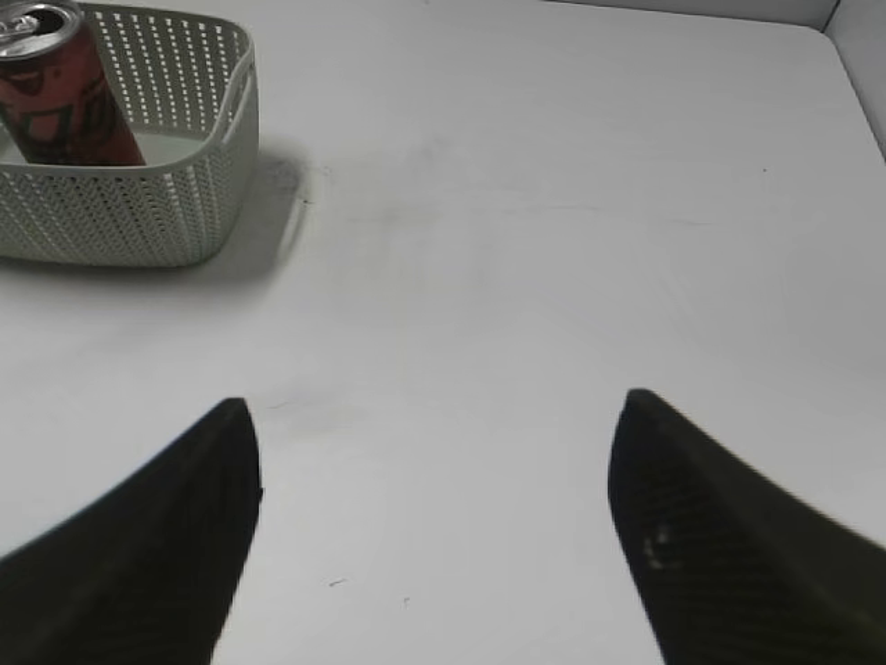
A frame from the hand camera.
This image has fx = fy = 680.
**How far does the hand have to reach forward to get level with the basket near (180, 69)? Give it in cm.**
37.2 cm more.

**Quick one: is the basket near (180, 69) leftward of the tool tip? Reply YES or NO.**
YES

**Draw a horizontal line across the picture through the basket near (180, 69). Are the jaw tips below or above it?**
In the picture, the jaw tips are below the basket near (180, 69).

